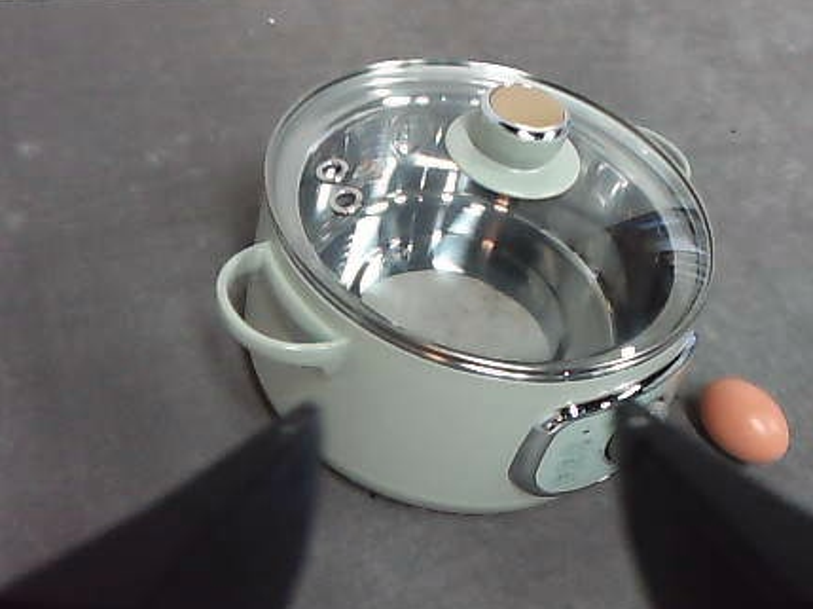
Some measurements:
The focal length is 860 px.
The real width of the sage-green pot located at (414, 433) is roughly 0.220 m.
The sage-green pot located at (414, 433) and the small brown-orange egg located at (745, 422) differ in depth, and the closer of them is the sage-green pot.
